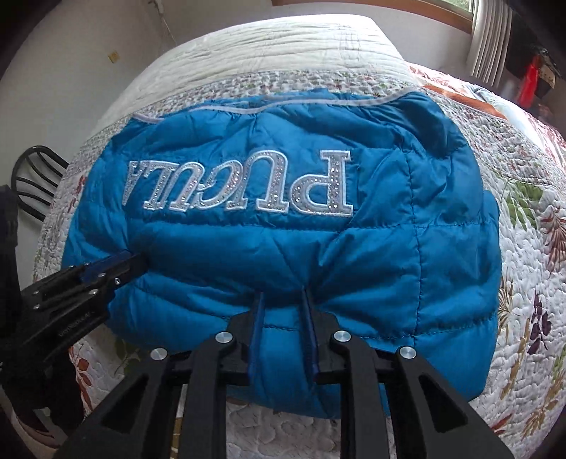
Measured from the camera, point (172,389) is 2 inches away.
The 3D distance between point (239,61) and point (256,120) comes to 13 inches.
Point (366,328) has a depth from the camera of 4 inches.
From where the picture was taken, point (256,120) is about 7 inches away.
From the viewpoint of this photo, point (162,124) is 7 inches away.
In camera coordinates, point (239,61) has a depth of 14 inches.
